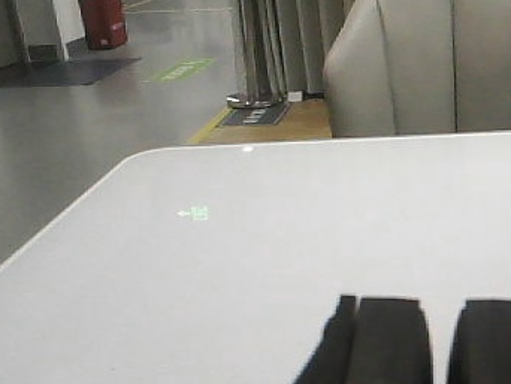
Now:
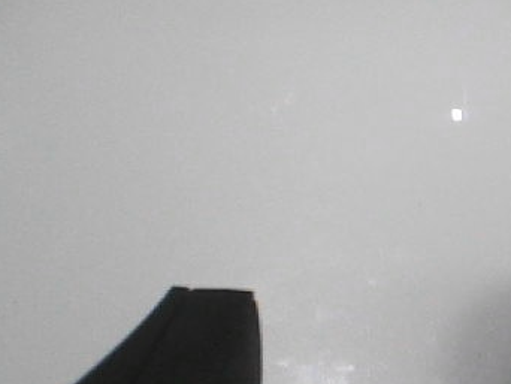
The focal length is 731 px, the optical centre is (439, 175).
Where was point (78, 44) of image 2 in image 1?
[179, 194]
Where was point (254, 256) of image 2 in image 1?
hidden
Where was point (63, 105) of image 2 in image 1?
[162, 233]
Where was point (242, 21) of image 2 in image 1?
[325, 171]
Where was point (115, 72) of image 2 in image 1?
[211, 209]
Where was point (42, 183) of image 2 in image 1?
[138, 285]
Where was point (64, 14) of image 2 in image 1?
[168, 177]
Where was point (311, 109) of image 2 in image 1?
[391, 222]
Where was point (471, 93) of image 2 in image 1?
out of view
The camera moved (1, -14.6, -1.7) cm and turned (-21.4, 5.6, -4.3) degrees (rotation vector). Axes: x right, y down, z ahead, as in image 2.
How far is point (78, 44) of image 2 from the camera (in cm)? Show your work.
Match in image 1: (179, 194)
Lens distortion: small
Without the rotation = (179, 194) rotated by (21.4, -5.6, 4.3) degrees = (83, -121)
Shift in y = -121 − 44 = -165 px
Pixels from centre = -121 − 175 = -296 px
Depth = (focal length × move down − pixels from centre × move ahead) / shift = (731 × (-14.6) − (-296) × (-1.7)) / (-165) = (-10672.6 − 503.2) / (-165) = -11175.8 / (-165) = 67.7 cm
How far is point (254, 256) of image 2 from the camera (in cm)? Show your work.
Match in image 1: hidden, so can't triangulate
Depth by eye ≈ 50.5 cm
